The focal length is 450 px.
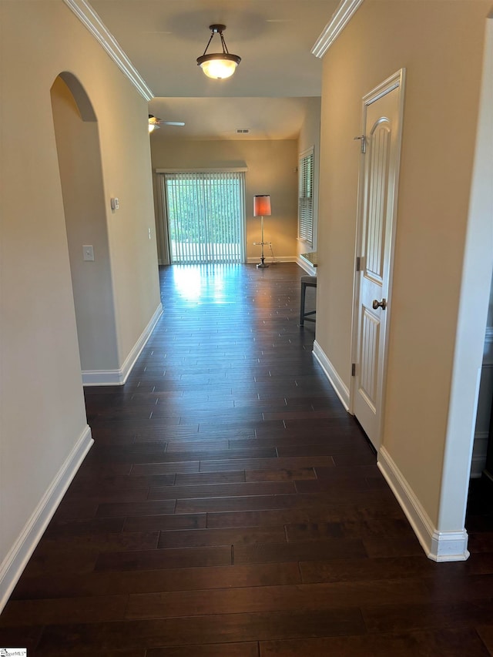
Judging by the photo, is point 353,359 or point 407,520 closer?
point 407,520

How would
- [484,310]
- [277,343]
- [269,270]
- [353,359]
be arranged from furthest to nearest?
[269,270] > [277,343] > [353,359] > [484,310]

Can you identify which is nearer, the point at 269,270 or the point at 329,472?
the point at 329,472

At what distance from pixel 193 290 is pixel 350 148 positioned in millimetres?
5008

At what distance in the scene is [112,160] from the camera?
3.81 metres

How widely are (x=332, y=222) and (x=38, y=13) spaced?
237 cm

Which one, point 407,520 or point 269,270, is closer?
point 407,520

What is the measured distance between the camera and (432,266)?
6.18ft

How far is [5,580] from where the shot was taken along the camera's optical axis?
1.80 metres

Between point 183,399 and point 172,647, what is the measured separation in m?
2.08

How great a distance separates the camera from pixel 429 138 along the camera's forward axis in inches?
73.9

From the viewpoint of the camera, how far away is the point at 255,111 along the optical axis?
8883 millimetres

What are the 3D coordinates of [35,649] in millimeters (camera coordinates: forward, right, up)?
(1599, -742, -1131)

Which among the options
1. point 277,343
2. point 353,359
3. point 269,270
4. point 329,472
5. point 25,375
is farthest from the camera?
point 269,270

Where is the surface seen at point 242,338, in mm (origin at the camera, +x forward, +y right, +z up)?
(5102, -48, -113)

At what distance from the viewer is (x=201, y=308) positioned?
6562 millimetres

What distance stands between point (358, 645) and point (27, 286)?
1978 millimetres

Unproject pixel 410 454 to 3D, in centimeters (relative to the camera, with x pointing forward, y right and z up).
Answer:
(220, 79, -61)

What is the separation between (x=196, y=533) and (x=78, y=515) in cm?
62

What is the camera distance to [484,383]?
232cm

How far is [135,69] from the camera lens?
4285 mm

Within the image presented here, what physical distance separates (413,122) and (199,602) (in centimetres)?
222

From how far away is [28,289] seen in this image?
6.89 ft
